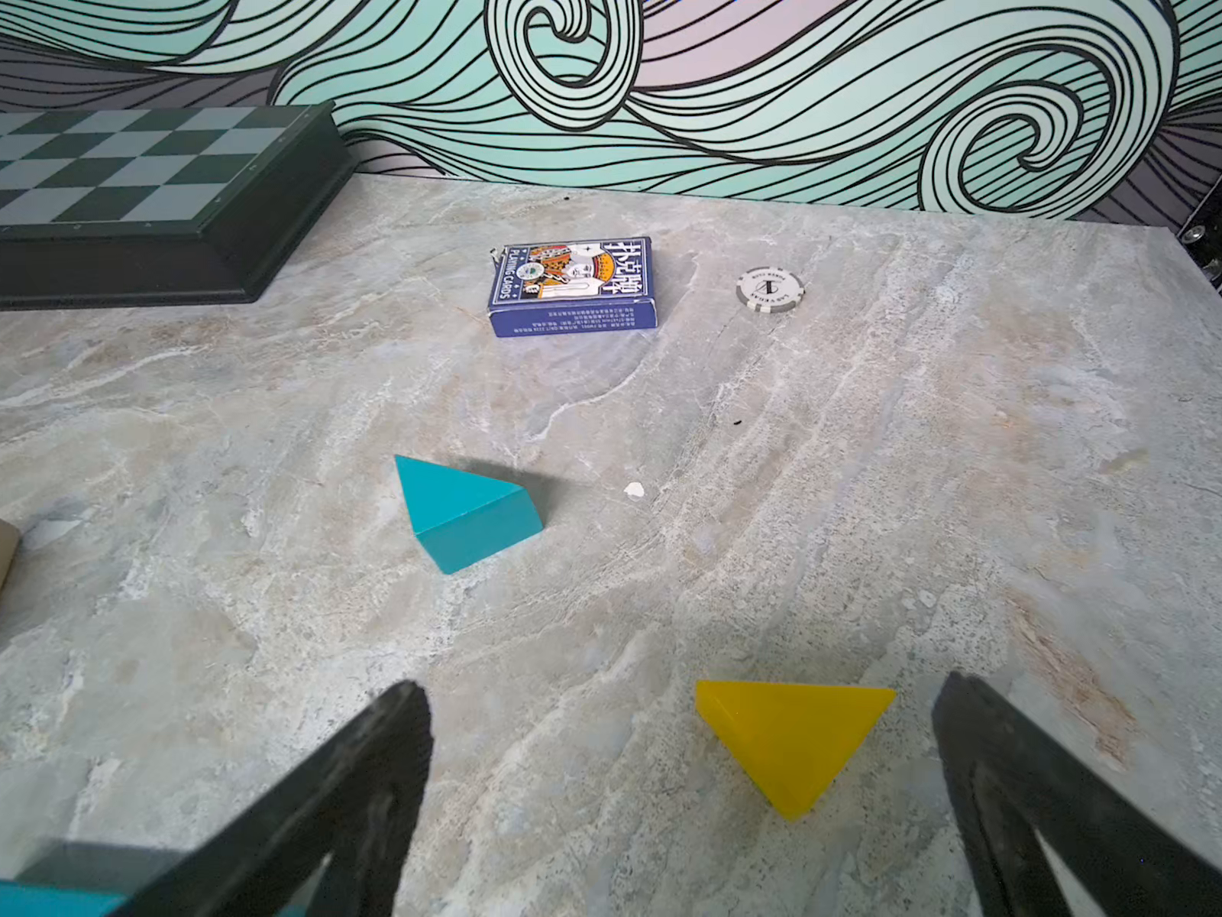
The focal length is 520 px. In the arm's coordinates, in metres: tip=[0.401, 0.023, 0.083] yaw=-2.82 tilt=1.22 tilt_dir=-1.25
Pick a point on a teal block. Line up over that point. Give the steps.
Teal block: at (474, 513)
Where the gripper would land: (679, 833)
Offset right in the image ≈ -0.075 m
Offset up in the image ≈ 0.086 m
Image right, in the arm's axes = (cos(yaw), sin(yaw)) = (cos(-2.82), sin(-2.82)) = (-0.949, -0.316)
Image up, in the arm's axes = (-sin(yaw), cos(yaw)) = (0.316, -0.949)
Move = offset right × image right + offset up × image up = -0.075 × (-0.949, -0.316) + 0.086 × (0.316, -0.949) = (0.098, -0.058) m
New position = tip + move = (0.401, 0.023) + (0.098, -0.058) = (0.499, -0.035) m
Length of the move = √(0.098² + (-0.058)²) = 0.114 m
Lined up already (within 0.02 m)? 0.114 ≥ 0.02, so no
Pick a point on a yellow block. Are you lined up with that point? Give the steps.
Yellow block: at (790, 730)
Where the gripper would land: (679, 833)
Offset right in the image ≈ 0.033 m
Offset up in the image ≈ 0.020 m
Image right, in the arm's axes = (cos(yaw), sin(yaw)) = (cos(-2.82), sin(-2.82)) = (-0.949, -0.316)
Image up, in the arm's axes = (-sin(yaw), cos(yaw)) = (0.316, -0.949)
Move = offset right × image right + offset up × image up = 0.033 × (-0.949, -0.316) + 0.020 × (0.316, -0.949) = (-0.025, -0.029) m
New position = tip + move = (0.401, 0.023) + (-0.025, -0.029) = (0.376, -0.006) m
Length of the move = √((-0.025)² + (-0.029)²) = 0.038 m
Lined up (within 0.02 m)? 0.038 ≥ 0.02, so no
